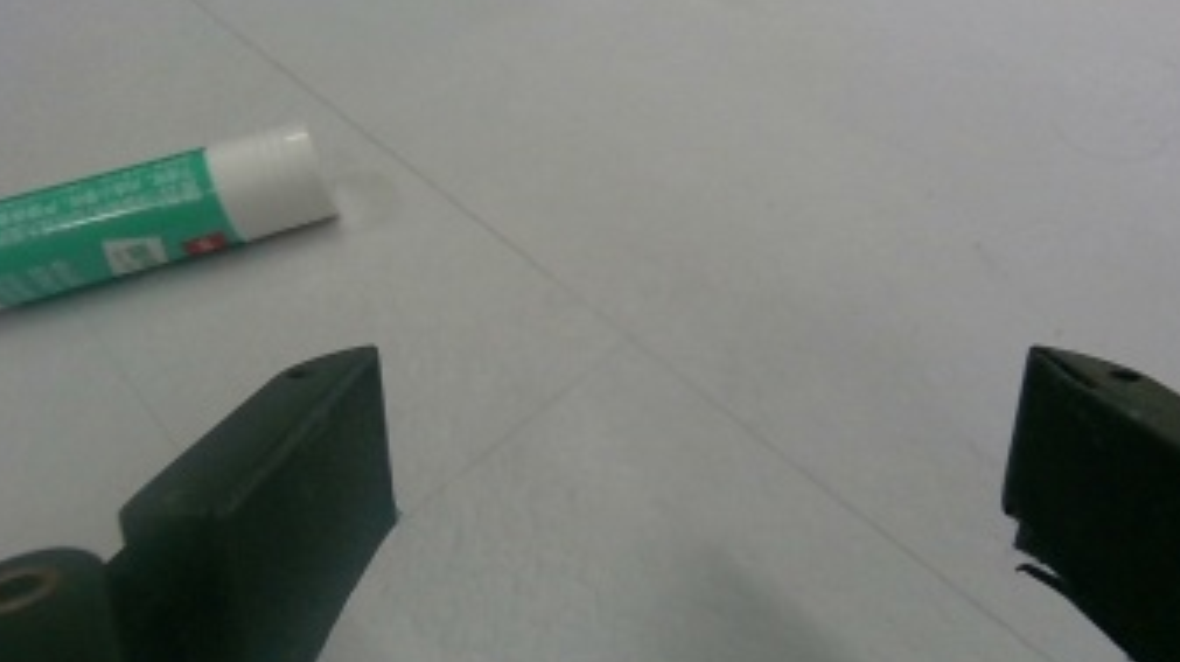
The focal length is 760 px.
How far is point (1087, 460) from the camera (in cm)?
8.1
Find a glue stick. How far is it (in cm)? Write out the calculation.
Pixel: (117, 222)
Opposite edges: (95, 177), (122, 275)
Span in pixels = √((122 - 95)² + (275 - 177)²) = 102 px
Physical span ≈ 2.4 cm
Distance = focal length · physical span / span in pixels = 760 · 2.4 / 102 = 17.9 cm
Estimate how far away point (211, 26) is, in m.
0.277
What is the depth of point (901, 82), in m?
0.248
